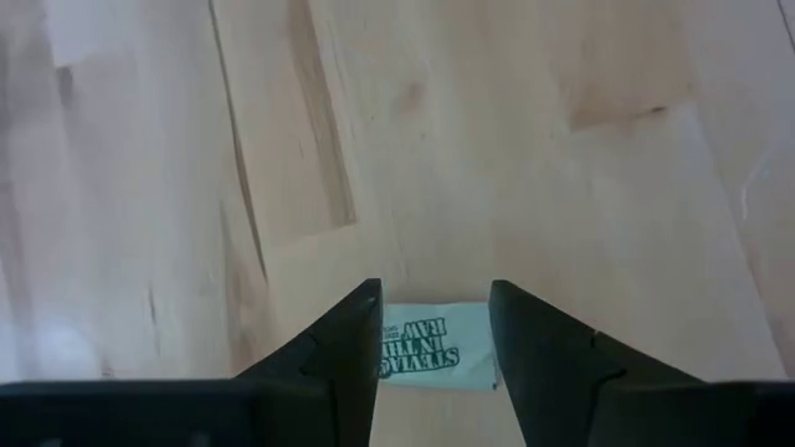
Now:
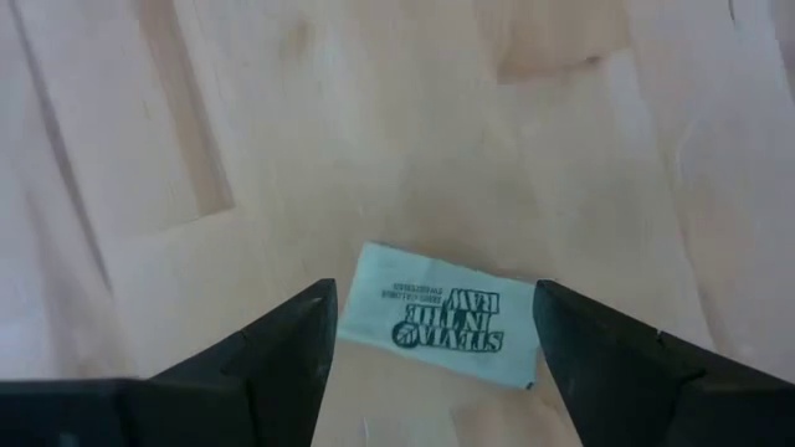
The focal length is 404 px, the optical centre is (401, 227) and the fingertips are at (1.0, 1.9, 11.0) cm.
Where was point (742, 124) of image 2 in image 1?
out of view
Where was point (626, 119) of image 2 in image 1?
[690, 162]
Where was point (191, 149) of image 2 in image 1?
[329, 178]
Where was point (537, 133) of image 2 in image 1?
[605, 173]
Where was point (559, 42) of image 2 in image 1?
[627, 96]
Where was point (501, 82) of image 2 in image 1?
[573, 131]
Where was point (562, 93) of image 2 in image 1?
[629, 141]
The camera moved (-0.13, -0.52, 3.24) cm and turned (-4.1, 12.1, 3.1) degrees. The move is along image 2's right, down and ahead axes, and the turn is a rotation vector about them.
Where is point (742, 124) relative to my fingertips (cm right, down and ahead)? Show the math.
In image 1: out of view, so can't triangulate
Estimated depth ≈ 12.5 cm
Right of the camera = (x - centre x) * depth / focal length = (742 - 401) * 12.5 / 404 = 10.6 cm
Down from the camera = (y - centre y) * depth / focal length = (124 - 227) * 12.5 / 404 = -3.2 cm
From the fingertips = (right, down, depth) - fingertips = (10.6, -3.2, 12.5) - (1.0, 1.9, 11.0) = (9.6, -5.1, 1.5) cm
Would the fingertips close on that exact spot? no
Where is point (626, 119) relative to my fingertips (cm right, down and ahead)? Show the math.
In image 1: (690, 162)
Lens distortion: small
Without the rotation = (690, 162) rotated by (4.1, -12.1, -3.1) degrees = (575, 129)
Shift in x = 575 - 626 = -51 px
Pixels from centre = 575 - 401 = 174 px
Depth = (focal length * move right - pixels from centre * move ahead) / shift = (404 * (-0.13) - 174 * 3.24) / (-51) = (-52.52 - 563.76) / (-51) = -616.28 / (-51) = 12.1 cm
Right of the camera = (x - centre x) * depth / focal length = (626 - 401) * 12.1 / 404 = 6.7 cm
Down from the camera = (y - centre y) * depth / focal length = (119 - 227) * 12.1 / 404 = -3.2 cm
From the fingertips = (right, down, depth) - fingertips = (6.7, -3.2, 12.1) - (1.0, 1.9, 11.0) = (5.7, -5.1, 1.1) cm
Would the fingertips close on that exact spot? no
